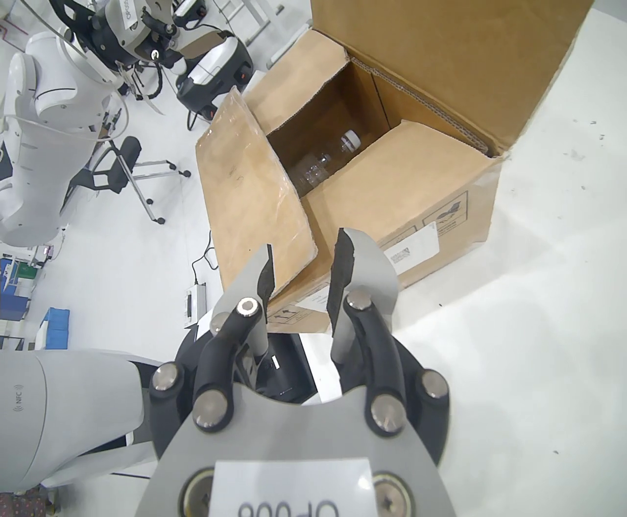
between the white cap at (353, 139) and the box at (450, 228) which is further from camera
the white cap
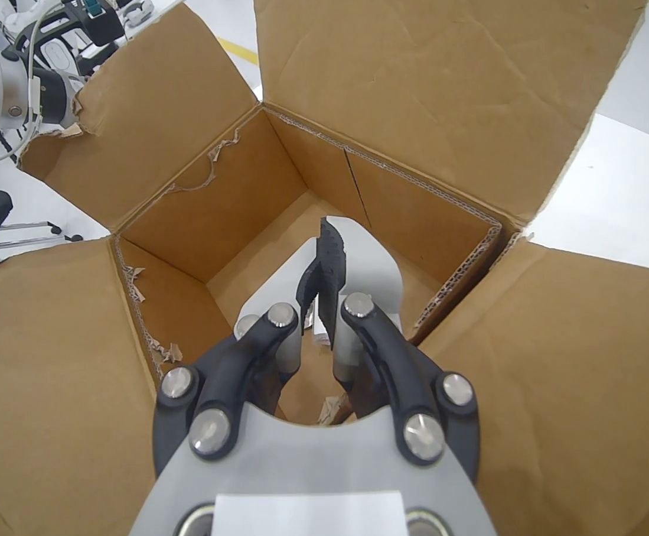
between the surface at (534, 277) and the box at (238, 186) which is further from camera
the box at (238, 186)
